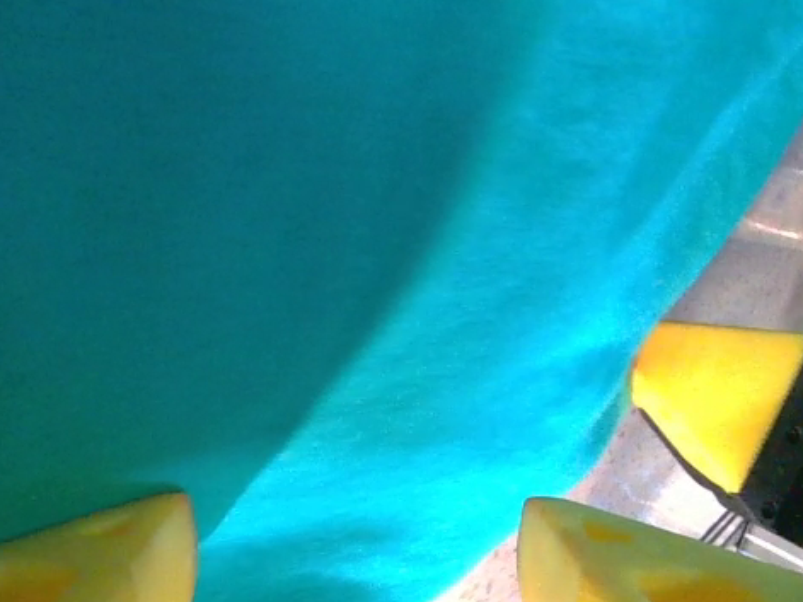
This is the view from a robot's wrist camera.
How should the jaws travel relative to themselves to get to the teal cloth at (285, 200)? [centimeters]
0.9 cm left / 4.5 cm up / 1.1 cm forward
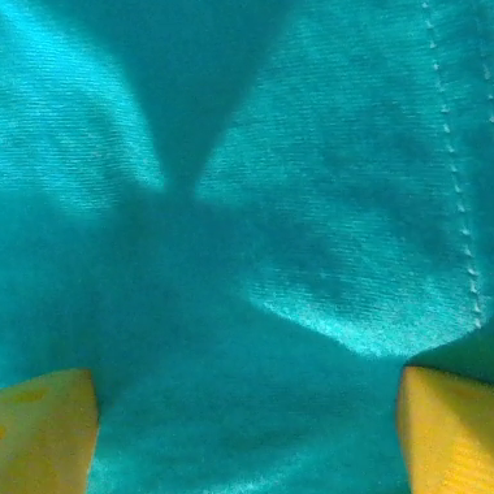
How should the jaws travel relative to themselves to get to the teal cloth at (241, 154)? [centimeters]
0.1 cm left / 4.2 cm up / 1.3 cm forward
